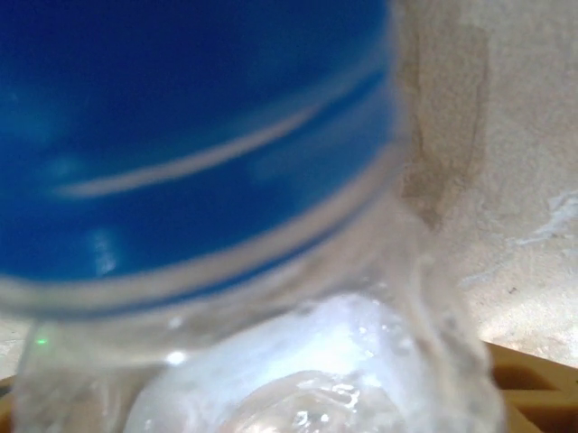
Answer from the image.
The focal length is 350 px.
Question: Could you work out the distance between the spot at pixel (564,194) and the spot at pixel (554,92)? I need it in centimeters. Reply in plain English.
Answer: The spot at pixel (564,194) and the spot at pixel (554,92) are 2.5 cm apart.

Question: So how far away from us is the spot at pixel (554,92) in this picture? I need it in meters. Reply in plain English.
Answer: Along the camera's viewing axis, the spot at pixel (554,92) is 0.049 m out.

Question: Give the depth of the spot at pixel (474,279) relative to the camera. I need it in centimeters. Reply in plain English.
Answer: The spot at pixel (474,279) sits 8.9 cm from the camera.

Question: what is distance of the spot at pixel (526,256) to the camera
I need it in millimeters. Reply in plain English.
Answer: Relative to the camera, the spot at pixel (526,256) sits at a depth of 81 mm.

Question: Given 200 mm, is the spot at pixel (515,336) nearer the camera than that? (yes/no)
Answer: yes

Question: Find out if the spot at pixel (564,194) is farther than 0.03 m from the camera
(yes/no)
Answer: yes

